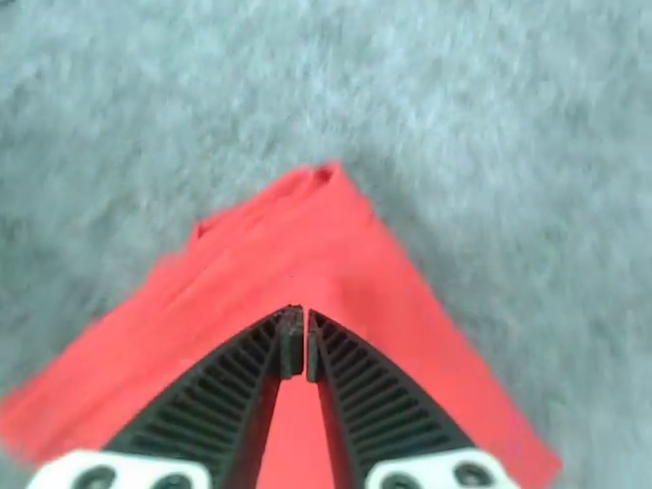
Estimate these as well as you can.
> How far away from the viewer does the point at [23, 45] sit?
approximately 0.143 m
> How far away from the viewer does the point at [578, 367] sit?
approximately 0.192 m
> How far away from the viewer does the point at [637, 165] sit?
approximately 0.169 m
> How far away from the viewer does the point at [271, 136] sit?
approximately 0.157 m
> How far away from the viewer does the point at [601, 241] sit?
approximately 0.177 m
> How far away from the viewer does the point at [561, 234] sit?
approximately 0.175 m
